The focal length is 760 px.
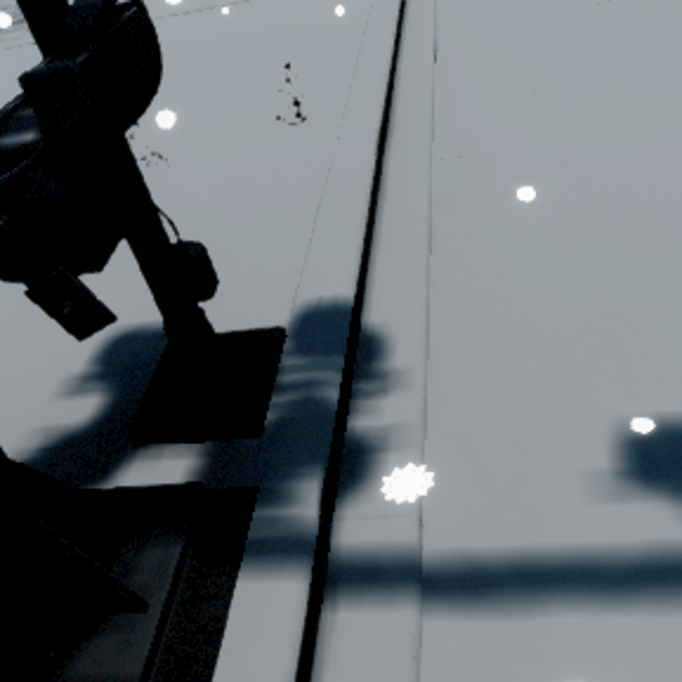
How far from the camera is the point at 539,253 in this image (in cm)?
477

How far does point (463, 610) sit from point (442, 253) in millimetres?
2390

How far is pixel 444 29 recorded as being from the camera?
8145 mm

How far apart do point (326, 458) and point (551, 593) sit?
1084mm

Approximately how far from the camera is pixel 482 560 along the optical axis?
3.39 m

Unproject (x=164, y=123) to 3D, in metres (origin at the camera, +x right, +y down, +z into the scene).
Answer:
(-1.13, -1.39, 4.64)

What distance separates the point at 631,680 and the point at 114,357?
3071 mm

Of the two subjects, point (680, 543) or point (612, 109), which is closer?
point (680, 543)

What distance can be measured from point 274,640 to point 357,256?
2.35 metres

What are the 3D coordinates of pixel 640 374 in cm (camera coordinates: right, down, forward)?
(150, 13, 387)

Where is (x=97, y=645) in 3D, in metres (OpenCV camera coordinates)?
(-0.84, 1.01, 2.93)

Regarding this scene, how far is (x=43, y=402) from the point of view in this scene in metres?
4.44

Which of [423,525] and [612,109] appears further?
[612,109]

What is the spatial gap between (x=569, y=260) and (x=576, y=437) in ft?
4.47

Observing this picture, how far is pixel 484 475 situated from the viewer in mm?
3700

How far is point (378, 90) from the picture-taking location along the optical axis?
6.54 m

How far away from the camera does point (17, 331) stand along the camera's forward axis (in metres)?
5.03

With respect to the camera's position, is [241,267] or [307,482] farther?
[241,267]

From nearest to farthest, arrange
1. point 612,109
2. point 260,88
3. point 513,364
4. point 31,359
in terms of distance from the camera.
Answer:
point 513,364 < point 31,359 < point 612,109 < point 260,88

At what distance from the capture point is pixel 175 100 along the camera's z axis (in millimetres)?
7617

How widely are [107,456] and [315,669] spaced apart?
4.94 ft

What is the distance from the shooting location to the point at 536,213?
5.09 metres

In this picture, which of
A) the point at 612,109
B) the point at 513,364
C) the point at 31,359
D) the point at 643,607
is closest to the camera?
the point at 643,607
